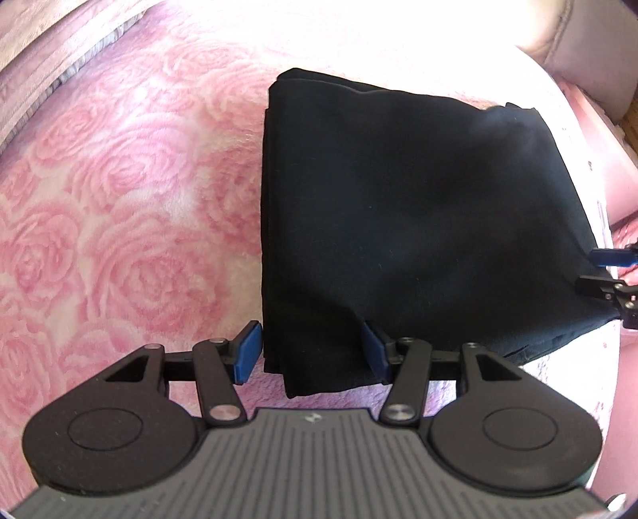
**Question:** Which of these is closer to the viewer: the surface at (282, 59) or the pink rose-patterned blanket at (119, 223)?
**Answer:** the pink rose-patterned blanket at (119, 223)

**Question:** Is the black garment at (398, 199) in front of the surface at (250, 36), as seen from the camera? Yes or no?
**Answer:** yes

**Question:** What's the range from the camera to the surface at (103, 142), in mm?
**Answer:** 214mm

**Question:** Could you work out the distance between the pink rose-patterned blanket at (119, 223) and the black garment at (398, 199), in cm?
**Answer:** 20.5cm

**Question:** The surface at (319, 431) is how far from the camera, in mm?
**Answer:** 57mm

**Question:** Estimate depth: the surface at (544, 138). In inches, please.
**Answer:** 9.7in

